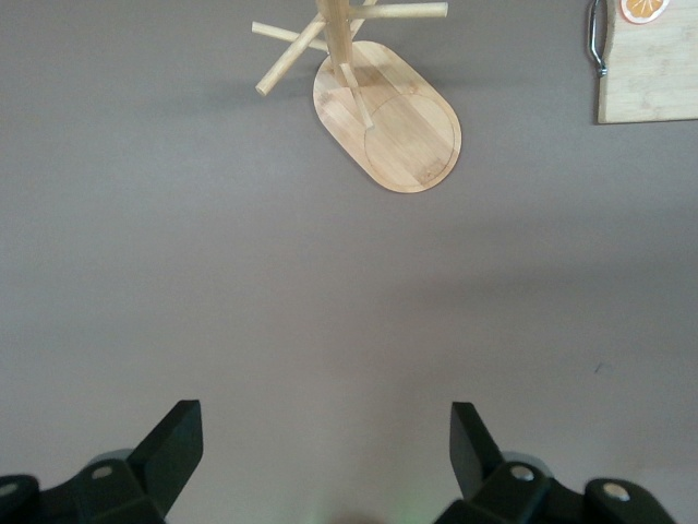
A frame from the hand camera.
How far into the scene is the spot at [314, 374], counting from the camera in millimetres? The spot at [314, 374] appears at a camera distance of 639 mm.
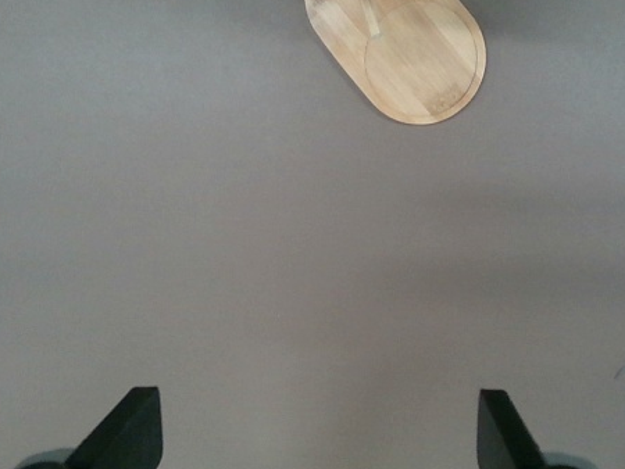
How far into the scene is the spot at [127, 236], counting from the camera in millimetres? The spot at [127, 236] appears at a camera distance of 629 mm.
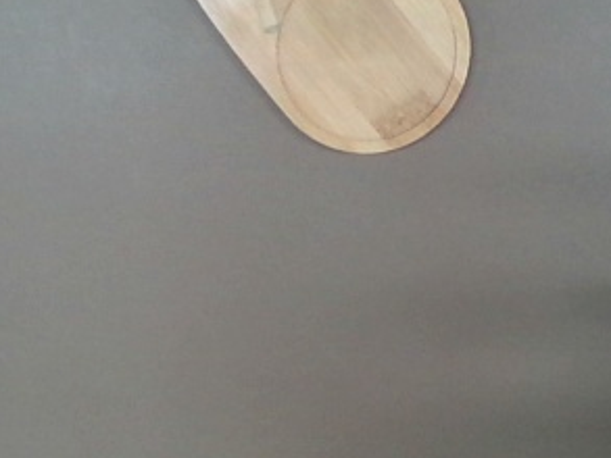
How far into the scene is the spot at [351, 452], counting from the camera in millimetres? The spot at [351, 452] appears at a camera distance of 598 mm.
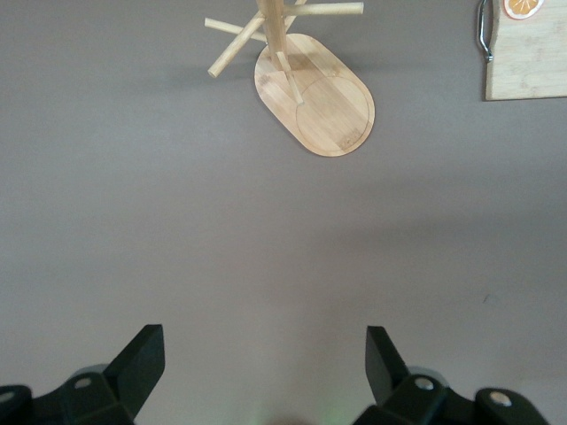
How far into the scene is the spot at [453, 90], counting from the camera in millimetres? The spot at [453, 90] appears at a camera distance of 561 mm.
